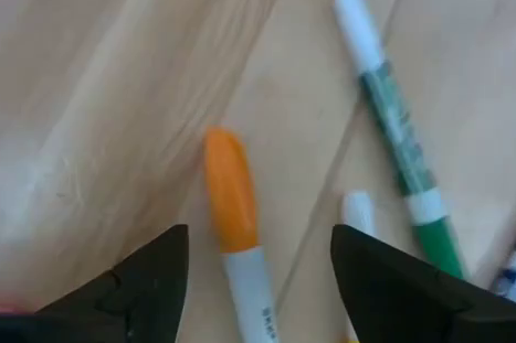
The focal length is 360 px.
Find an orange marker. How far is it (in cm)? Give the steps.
Position in the image: (230, 184)
Edge pixels: (223, 256), (262, 249)
Size in the image = sqrt((262 - 223)^2 + (256 - 249)^2) = 40 px
True size ≈ 1.3 cm
Depth = focal length * true size / size in the image = 360 * 1.3 / 40 = 11.7 cm
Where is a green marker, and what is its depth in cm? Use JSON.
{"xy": [429, 215], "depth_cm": 13.0}
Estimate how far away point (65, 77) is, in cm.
10.7
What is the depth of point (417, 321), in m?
0.067
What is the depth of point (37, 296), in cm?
10.2
